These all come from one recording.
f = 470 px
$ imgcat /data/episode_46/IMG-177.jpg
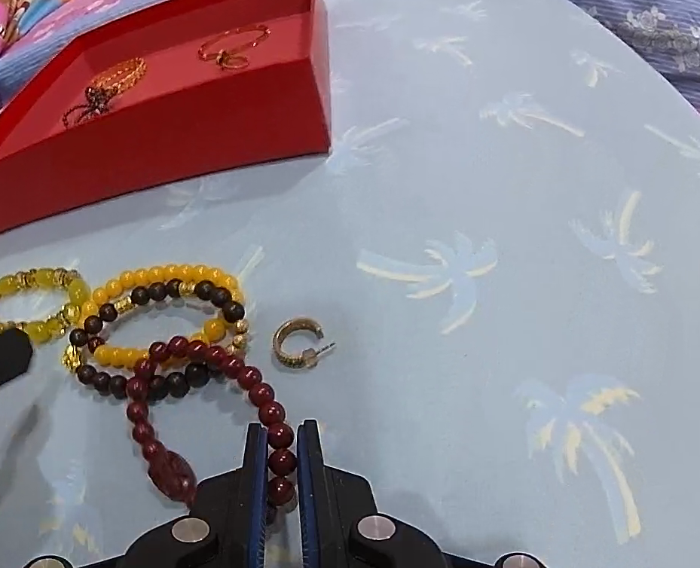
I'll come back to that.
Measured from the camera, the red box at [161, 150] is 8 in away.
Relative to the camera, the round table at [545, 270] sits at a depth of 6 in.
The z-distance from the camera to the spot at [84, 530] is 5 in.
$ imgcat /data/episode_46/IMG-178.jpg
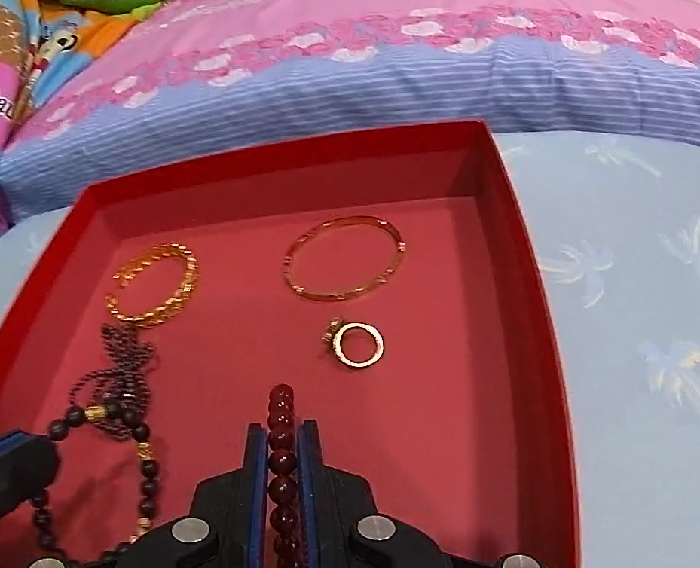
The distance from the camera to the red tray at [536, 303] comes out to 6 in.
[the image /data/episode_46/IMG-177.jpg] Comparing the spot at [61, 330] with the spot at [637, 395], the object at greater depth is the spot at [61, 330].
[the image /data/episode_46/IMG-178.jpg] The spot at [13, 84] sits 17 in from the camera.
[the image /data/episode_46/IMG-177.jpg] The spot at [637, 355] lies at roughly 5 in from the camera.
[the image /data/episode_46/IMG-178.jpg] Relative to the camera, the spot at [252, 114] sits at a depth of 13 in.
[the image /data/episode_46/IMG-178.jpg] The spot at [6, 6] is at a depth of 17 in.
